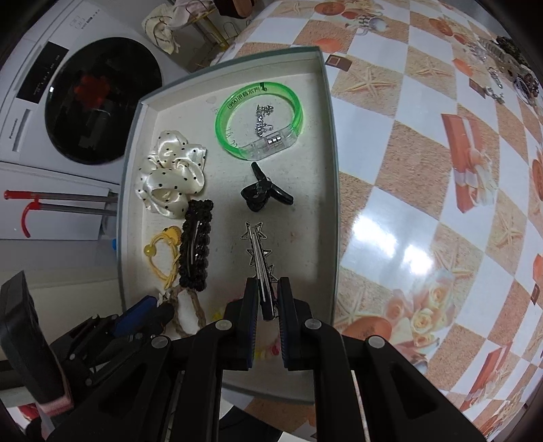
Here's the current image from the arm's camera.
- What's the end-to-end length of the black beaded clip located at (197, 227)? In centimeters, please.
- My estimate is 7.9 centimeters.
